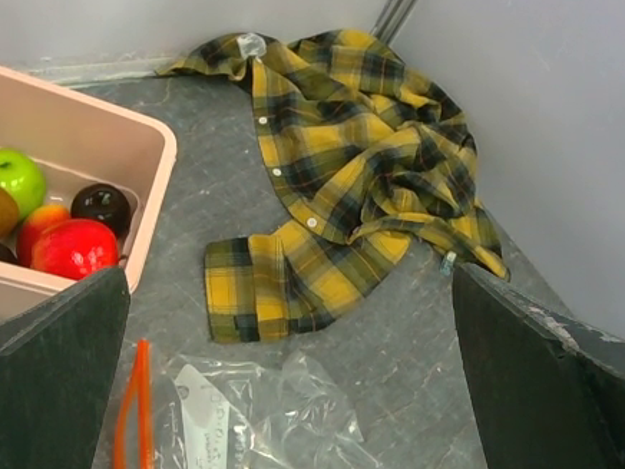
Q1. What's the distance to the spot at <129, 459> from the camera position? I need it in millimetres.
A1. Somewhere near 511 mm.

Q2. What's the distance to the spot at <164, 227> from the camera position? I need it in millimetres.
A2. Somewhere near 671 mm.

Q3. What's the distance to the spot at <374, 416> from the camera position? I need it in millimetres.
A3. Somewhere near 649 mm.

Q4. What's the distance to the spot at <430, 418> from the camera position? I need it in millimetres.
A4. Somewhere near 680 mm.

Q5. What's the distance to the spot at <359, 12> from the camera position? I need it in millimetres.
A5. Somewhere near 1001 mm.

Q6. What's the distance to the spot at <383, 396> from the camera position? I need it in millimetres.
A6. Somewhere near 669 mm.

